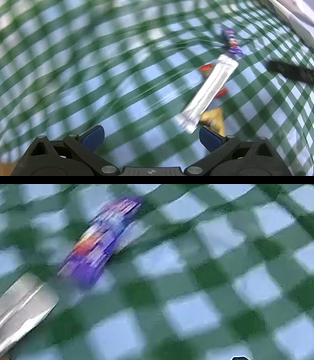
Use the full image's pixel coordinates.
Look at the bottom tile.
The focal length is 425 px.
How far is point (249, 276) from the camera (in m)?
0.306
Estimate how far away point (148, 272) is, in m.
0.322
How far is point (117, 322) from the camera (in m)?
0.291
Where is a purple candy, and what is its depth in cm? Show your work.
Pixel: (102, 241)
Endpoints: (86, 229), (116, 247)
Size in pixels = sqrt((116 - 86)**2 + (247 - 229)**2) = 35 px
Real size ~ 2.7 cm
Distance = focal length * real size / size in pixels = 425 * 2.7 / 35 = 32.8 cm
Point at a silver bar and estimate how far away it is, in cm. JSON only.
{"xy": [12, 328], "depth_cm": 27.3}
